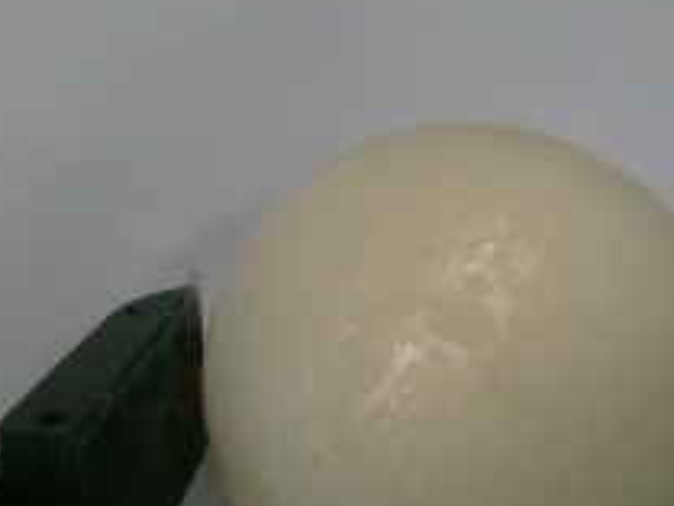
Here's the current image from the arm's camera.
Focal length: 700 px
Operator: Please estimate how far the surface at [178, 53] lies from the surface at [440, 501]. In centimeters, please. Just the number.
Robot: 11
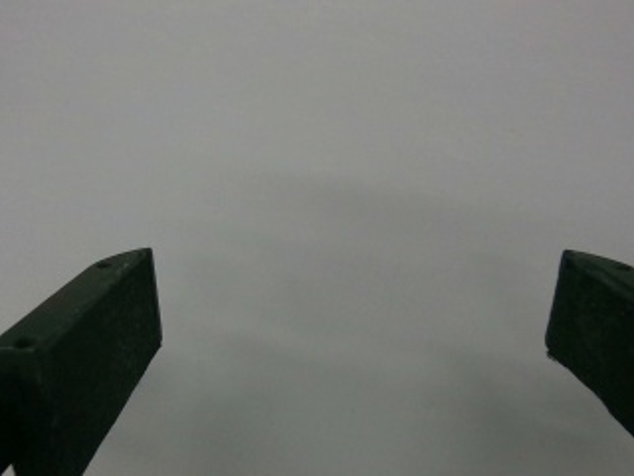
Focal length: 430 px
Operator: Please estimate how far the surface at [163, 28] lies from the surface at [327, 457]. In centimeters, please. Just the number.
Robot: 22
